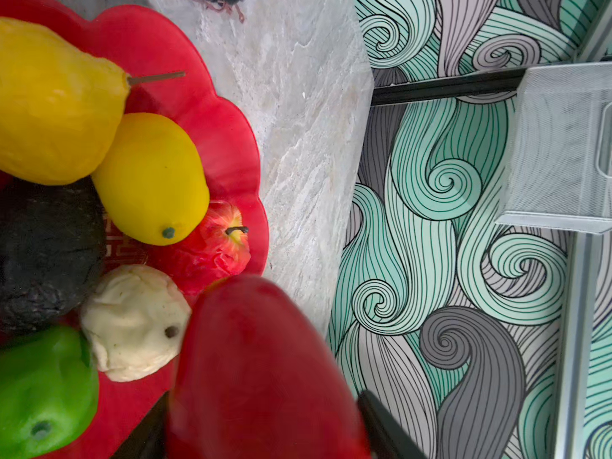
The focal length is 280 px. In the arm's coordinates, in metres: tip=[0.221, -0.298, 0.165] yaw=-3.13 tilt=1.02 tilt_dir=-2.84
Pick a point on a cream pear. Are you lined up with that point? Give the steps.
Cream pear: at (131, 321)
Going straight down, the gripper lands at: (94, 321)
Offset right in the picture ≈ 0.011 m
Offset up in the picture ≈ 0.000 m
Picture right, in the arm's axes = (cos(yaw), sin(yaw)) = (cos(-3.13), sin(-3.13)) = (-1.000, -0.012)
Picture up, in the arm's axes = (-sin(yaw), cos(yaw)) = (0.012, -1.000)
Move = offset right × picture right + offset up × picture up = 0.011 × (-1.000, -0.012) + 0.000 × (0.012, -1.000) = (-0.011, 0.000) m
Goal = tip + move = (0.221, -0.298) + (-0.011, 0.000) = (0.210, -0.298) m
Distance to move = √((-0.011)² + 0.000²) = 0.011 m
Lined up (within 0.02 m)? 0.011 < 0.02, so yes
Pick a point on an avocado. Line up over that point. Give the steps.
Avocado: at (27, 251)
Going straight down, the gripper lands at: (94, 321)
Offset right in the picture ≈ -0.022 m
Offset up in the picture ≈ 0.040 m
Picture right, in the arm's axes = (cos(yaw), sin(yaw)) = (cos(-3.13), sin(-3.13)) = (-1.000, -0.012)
Picture up, in the arm's axes = (-sin(yaw), cos(yaw)) = (0.012, -1.000)
Move = offset right × picture right + offset up × picture up = -0.022 × (-1.000, -0.012) + 0.040 × (0.012, -1.000) = (0.022, -0.040) m
Goal = tip + move = (0.221, -0.298) + (0.022, -0.040) = (0.243, -0.338) m
Distance to move = √(0.022² + (-0.040)²) = 0.046 m
Lined up to begin with (within 0.02 m)? 0.046 ≥ 0.02, so no
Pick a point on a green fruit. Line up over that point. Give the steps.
Green fruit: at (33, 391)
Going straight down, the gripper lands at: (94, 321)
Offset right in the picture ≈ -0.032 m
Offset up in the picture ≈ -0.012 m
Picture right, in the arm's axes = (cos(yaw), sin(yaw)) = (cos(-3.13), sin(-3.13)) = (-1.000, -0.012)
Picture up, in the arm's axes = (-sin(yaw), cos(yaw)) = (0.012, -1.000)
Move = offset right × picture right + offset up × picture up = -0.032 × (-1.000, -0.012) + (-0.012) × (0.012, -1.000) = (0.032, 0.012) m
Goal = tip + move = (0.221, -0.298) + (0.032, 0.012) = (0.253, -0.286) m
Distance to move = √(0.032² + 0.012²) = 0.034 m
Lined up to begin with (within 0.02 m)? 0.034 ≥ 0.02, so no
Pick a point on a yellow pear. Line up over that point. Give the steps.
Yellow pear: at (30, 102)
Going straight down, the gripper lands at: (94, 321)
Offset right in the picture ≈ -0.020 m
Offset up in the picture ≈ 0.093 m
Picture right, in the arm's axes = (cos(yaw), sin(yaw)) = (cos(-3.13), sin(-3.13)) = (-1.000, -0.012)
Picture up, in the arm's axes = (-sin(yaw), cos(yaw)) = (0.012, -1.000)
Move = offset right × picture right + offset up × picture up = -0.020 × (-1.000, -0.012) + 0.093 × (0.012, -1.000) = (0.021, -0.093) m
Goal = tip + move = (0.221, -0.298) + (0.021, -0.093) = (0.242, -0.391) m
Distance to move = √(0.021² + (-0.093)²) = 0.095 m
Lined up to begin with (within 0.02 m)? 0.095 ≥ 0.02, so no
